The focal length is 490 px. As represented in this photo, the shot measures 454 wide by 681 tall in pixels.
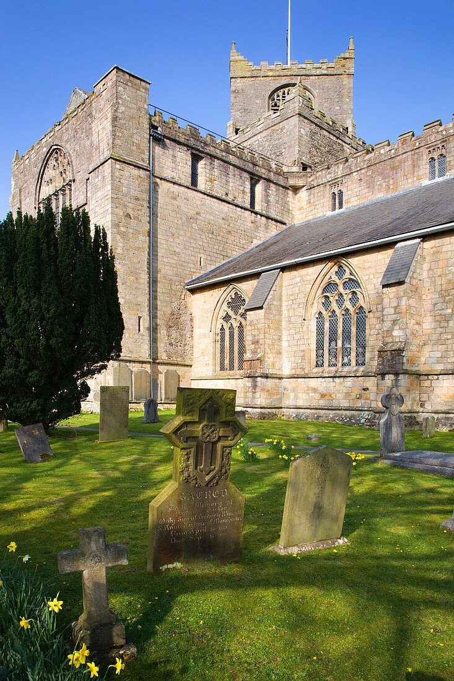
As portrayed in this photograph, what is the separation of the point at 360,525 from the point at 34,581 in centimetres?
357

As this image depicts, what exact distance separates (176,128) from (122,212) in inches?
210

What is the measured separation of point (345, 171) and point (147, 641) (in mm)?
24801

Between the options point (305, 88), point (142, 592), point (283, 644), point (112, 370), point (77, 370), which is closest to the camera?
point (283, 644)

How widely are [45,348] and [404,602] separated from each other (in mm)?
8827

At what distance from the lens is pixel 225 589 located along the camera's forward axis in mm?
3924

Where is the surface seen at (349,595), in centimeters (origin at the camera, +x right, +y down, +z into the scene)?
(96, 202, 384)

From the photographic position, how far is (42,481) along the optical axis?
7539 millimetres

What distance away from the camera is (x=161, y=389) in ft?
67.9

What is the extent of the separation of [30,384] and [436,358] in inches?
452

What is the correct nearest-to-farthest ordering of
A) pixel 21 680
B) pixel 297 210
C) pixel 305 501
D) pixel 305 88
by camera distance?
pixel 21 680
pixel 305 501
pixel 297 210
pixel 305 88

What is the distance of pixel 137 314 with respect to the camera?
65.8 feet

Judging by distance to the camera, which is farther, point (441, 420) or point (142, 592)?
point (441, 420)

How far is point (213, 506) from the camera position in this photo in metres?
4.47

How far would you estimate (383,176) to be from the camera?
22953 mm

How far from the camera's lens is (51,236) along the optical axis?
11516 mm

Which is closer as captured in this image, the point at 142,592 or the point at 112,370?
the point at 142,592

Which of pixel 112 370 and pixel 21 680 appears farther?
pixel 112 370

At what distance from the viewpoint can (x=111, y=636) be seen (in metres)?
2.98

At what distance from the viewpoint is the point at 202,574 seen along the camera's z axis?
13.9ft

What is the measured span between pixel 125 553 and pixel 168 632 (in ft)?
2.10

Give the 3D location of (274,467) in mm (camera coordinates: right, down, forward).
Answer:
(829, 2242, 8547)

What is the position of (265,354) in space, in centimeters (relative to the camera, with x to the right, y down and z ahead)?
(143, 52, 1808)
